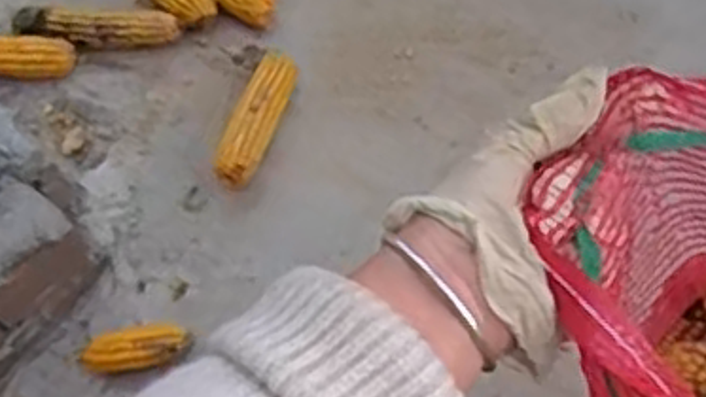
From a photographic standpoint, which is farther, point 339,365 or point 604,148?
point 604,148

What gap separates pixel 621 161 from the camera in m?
0.446

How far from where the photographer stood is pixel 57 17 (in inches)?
49.73

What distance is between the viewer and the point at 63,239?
102.7 cm

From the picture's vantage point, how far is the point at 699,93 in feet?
1.510

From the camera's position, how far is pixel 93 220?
1.137 meters

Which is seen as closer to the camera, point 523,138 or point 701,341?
point 523,138

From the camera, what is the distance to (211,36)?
126.8cm

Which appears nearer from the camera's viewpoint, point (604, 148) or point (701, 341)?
point (604, 148)

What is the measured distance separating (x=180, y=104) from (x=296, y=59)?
14.0 centimetres

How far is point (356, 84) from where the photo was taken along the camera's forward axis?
120.5 centimetres

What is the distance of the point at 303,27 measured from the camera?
1.260 m

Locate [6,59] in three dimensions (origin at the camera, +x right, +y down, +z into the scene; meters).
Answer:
(-0.390, -0.156, 1.243)

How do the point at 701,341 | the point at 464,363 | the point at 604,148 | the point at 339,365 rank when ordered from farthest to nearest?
the point at 701,341
the point at 604,148
the point at 464,363
the point at 339,365

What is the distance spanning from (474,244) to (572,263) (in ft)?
0.128

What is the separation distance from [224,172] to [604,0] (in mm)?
482

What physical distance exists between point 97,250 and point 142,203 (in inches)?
3.05

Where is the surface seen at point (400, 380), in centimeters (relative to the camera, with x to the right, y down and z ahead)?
(1.6, 6.1, 35.4)

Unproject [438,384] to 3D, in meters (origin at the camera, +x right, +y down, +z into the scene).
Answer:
(0.029, 0.062, 0.356)

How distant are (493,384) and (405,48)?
422 mm

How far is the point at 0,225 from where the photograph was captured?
1034 mm

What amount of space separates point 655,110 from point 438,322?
14.1 centimetres

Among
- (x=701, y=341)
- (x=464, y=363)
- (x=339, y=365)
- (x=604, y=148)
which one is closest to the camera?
(x=339, y=365)
